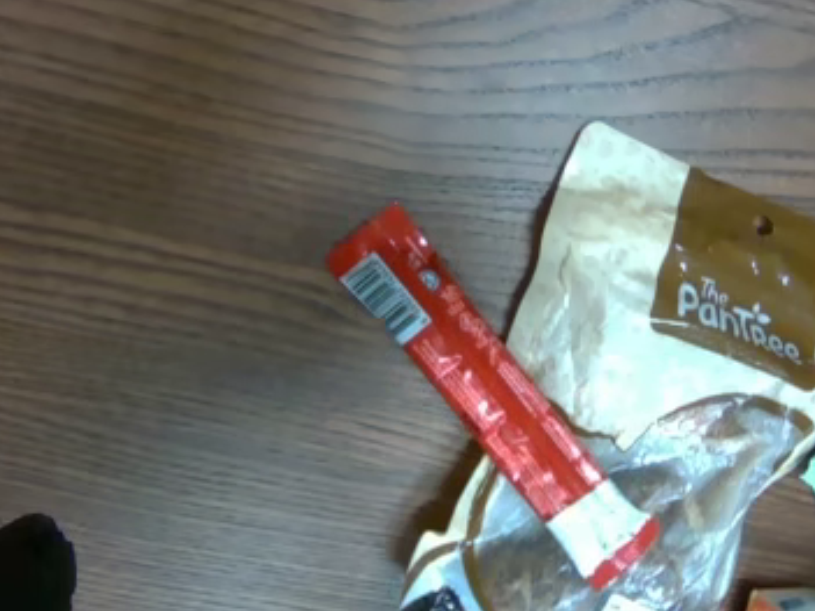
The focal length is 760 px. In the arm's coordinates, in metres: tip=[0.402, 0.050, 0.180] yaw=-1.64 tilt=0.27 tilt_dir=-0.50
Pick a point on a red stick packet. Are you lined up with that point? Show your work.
Red stick packet: at (384, 263)
Going straight down, the gripper lands at: (403, 284)
Gap right in the picture ~ -0.008 m
Gap up in the picture ~ 0.007 m
Picture right, in the arm's axes = (cos(yaw), sin(yaw)) = (cos(-1.64), sin(-1.64)) = (-0.069, -0.998)
Picture up, in the arm's axes = (-sin(yaw), cos(yaw)) = (0.998, -0.069)
Move = gap right * picture right + gap up * picture up = -0.008 * (-0.069, -0.998) + 0.007 * (0.998, -0.069) = (0.008, 0.008) m
Target = tip + move = (0.402, 0.050) + (0.008, 0.008) = (0.410, 0.058) m
Length of the move = sqrt(0.008**2 + 0.008**2) = 0.011 m
Lined up (within 0.02 m)? 0.011 < 0.02, so yes
